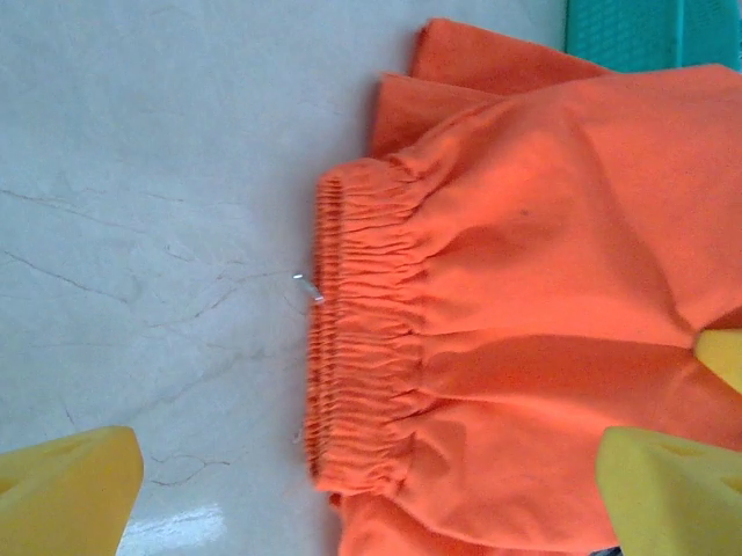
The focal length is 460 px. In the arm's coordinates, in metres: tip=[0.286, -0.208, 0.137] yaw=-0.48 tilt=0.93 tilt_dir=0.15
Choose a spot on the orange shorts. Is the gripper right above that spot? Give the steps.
Orange shorts: at (529, 254)
Spot straight below the gripper: (140, 382)
Offset right in the picture ≈ 0.141 m
Offset up in the picture ≈ 0.051 m
Picture right, in the arm's axes = (cos(yaw), sin(yaw)) = (cos(-0.48), sin(-0.48)) = (0.887, -0.462)
Picture up, in the arm's axes = (-sin(yaw), cos(yaw)) = (0.462, 0.887)
Move = offset right × picture right + offset up × picture up = 0.141 × (0.887, -0.462) + 0.051 × (0.462, 0.887) = (0.149, -0.020) m
Goal = tip + move = (0.286, -0.208) + (0.149, -0.020) = (0.435, -0.228) m
Distance to move = √(0.149² + (-0.020)²) = 0.150 m
Lined up (within 0.02 m)? 0.150 ≥ 0.02, so no
